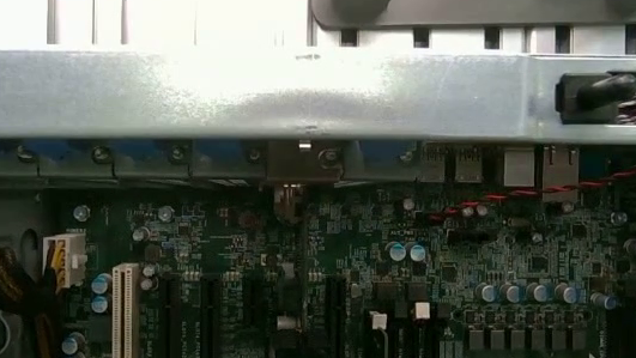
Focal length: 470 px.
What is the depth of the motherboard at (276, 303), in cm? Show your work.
Actual size ≈ 27.3 cm
Edge pixels: (64, 300), (618, 308)
Size in the image = √((618 - 64)² + (308 - 300)²) = 554 px
Distance from the camera = focal length · actual size / size in the image = 470 · 27.3 / 554 = 23.2 cm
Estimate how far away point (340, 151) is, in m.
0.125
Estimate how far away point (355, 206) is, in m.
0.235
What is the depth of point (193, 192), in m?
0.234
